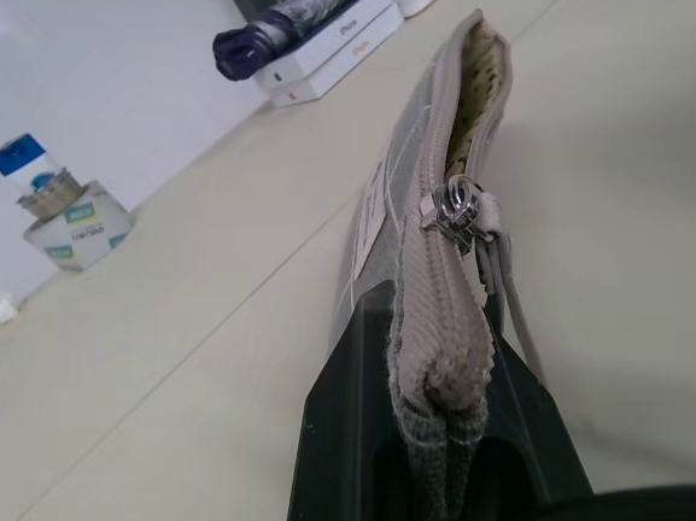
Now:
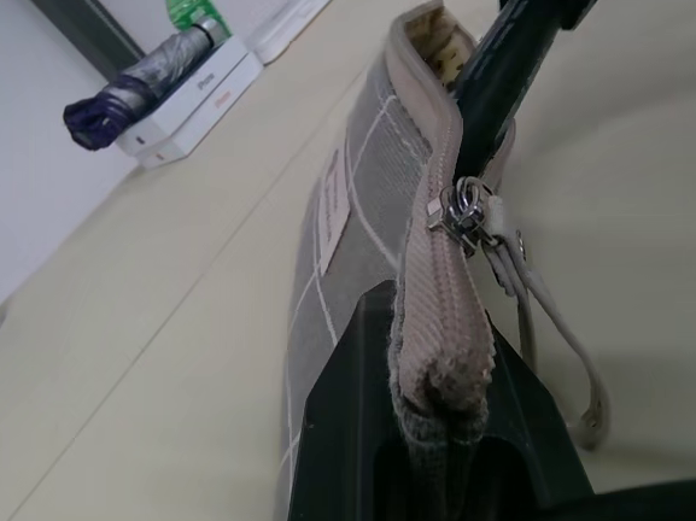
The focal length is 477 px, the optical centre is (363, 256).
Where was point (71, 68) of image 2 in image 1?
[214, 1]
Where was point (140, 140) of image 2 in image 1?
[277, 77]
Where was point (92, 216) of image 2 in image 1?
[218, 144]
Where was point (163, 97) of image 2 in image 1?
[305, 37]
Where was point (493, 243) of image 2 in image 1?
on the gripper
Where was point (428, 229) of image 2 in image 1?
moved
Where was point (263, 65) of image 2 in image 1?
[404, 19]
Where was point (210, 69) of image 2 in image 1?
[354, 15]
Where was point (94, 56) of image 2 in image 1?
out of view
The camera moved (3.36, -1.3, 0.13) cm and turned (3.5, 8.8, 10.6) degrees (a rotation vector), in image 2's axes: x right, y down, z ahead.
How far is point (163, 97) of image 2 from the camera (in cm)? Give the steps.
Same point in image 1: (305, 37)
Lens distortion: small
With the camera's turn undone = (305, 37) rotated by (-3.5, -8.8, -10.6) degrees = (194, 85)
Parallax in x = 194 - 163 = 31 px
Pixels from centre = 194 - 363 = -169 px
Depth = (focal length * move right - pixels from centre * move ahead) / parallax = (477 * 3.36 - (-169) * 0.13) / 31 = (1602.72 - (-21.97)) / 31 = 1624.69 / 31 = 52.4 cm
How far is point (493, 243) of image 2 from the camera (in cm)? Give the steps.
Same point in image 1: it moves with the camera, so can't triangulate
Depth ≈ 7.5 cm
